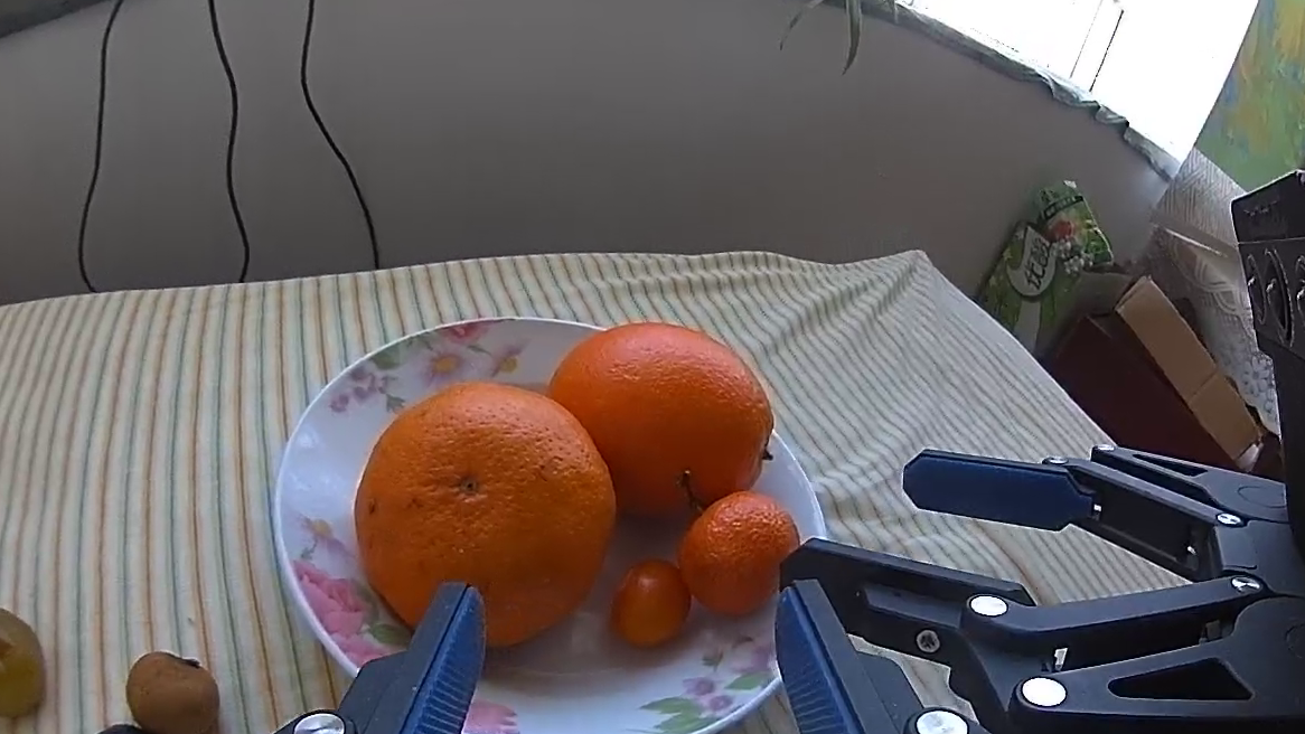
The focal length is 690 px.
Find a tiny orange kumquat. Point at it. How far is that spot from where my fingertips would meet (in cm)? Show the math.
Where the fingertips would meet: at (630, 598), depth ≈ 13.1 cm
Tiny orange kumquat: at (650, 601), depth ≈ 20.1 cm
Forward = object depth − fingertip depth = 20.1 − 13.1 = 7.0 cm
Right of the fingertips ≈ 0.6 cm
Down from the fingertips ≈ 2.0 cm
Distance = √(forward² + right² + down²) = √(7.0² + 0.6² + 2.0²) = 7.3 cm
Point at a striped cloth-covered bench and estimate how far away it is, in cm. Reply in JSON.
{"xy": [85, 459], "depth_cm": 20.4}
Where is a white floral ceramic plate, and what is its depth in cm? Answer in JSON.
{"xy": [533, 733], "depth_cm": 15.7}
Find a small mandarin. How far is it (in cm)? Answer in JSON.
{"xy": [740, 551], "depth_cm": 19.1}
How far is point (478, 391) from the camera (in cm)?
18.6
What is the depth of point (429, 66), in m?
0.42
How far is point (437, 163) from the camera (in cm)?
47.5
